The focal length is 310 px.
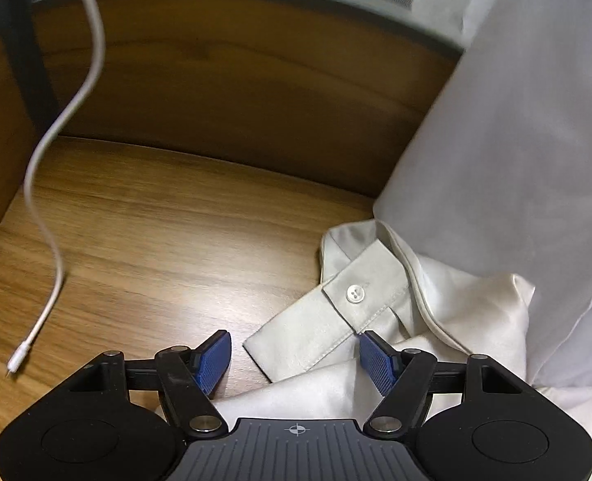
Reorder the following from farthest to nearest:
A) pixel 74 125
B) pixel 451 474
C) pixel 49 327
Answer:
pixel 74 125 > pixel 49 327 > pixel 451 474

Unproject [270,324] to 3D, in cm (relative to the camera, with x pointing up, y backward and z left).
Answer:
(-4.4, -15.7, 1.3)

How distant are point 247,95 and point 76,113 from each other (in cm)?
13.4

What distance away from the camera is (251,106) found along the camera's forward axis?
0.549 feet

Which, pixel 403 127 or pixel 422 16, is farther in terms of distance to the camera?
pixel 403 127

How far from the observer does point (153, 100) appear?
16.5 cm

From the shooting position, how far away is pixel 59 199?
174 millimetres

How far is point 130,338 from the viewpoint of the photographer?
14.8cm

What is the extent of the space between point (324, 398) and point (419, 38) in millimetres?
177

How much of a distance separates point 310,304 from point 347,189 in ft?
0.341

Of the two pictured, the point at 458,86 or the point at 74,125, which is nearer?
the point at 458,86

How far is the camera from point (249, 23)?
4.84 inches

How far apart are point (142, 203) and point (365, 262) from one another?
0.489 ft

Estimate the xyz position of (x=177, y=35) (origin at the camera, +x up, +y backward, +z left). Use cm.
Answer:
(10.9, -12.7, 6.2)

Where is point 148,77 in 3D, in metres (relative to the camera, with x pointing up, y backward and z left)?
(0.099, -0.150, 0.088)

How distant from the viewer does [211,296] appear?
0.561 ft

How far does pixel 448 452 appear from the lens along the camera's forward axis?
45 mm

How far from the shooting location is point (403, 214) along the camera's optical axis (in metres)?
0.184

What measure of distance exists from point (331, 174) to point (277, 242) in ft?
0.198

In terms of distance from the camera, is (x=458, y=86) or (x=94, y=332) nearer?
(x=458, y=86)

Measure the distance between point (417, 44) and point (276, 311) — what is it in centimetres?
16.6

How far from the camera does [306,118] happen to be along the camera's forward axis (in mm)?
172

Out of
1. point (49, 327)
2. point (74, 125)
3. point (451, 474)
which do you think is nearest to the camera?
point (451, 474)
